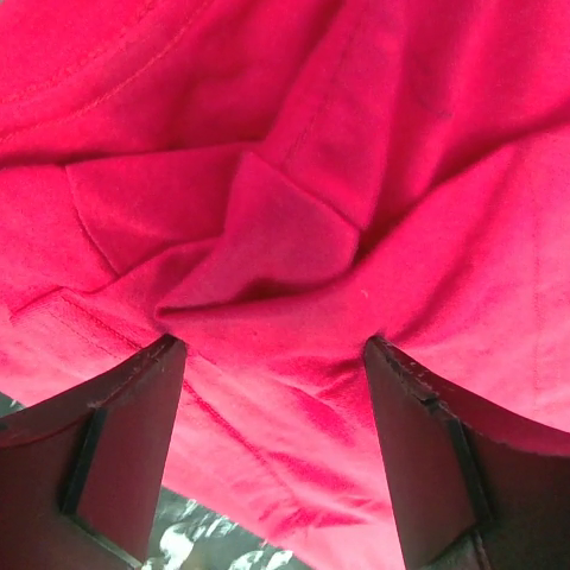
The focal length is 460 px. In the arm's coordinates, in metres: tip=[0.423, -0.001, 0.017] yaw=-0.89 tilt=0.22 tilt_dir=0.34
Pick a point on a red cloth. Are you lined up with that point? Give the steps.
Red cloth: at (273, 183)
Where the gripper would land: (273, 349)
Offset right in the picture: about 0.000 m
Offset up in the picture: about 0.056 m
Picture right, in the arm's axes = (cos(yaw), sin(yaw)) = (cos(-0.89), sin(-0.89)) = (0.629, -0.777)
Picture up, in the arm's axes = (-sin(yaw), cos(yaw)) = (0.777, 0.629)
Move = offset right * picture right + offset up * picture up = 0.000 * (0.629, -0.777) + 0.056 * (0.777, 0.629) = (0.044, 0.035) m
New position = tip + move = (0.423, -0.001) + (0.044, 0.035) = (0.467, 0.034) m
Length of the move = sqrt(0.044^2 + 0.035^2) = 0.056 m
Lined up (within 0.02 m)? 0.056 >= 0.02, so no
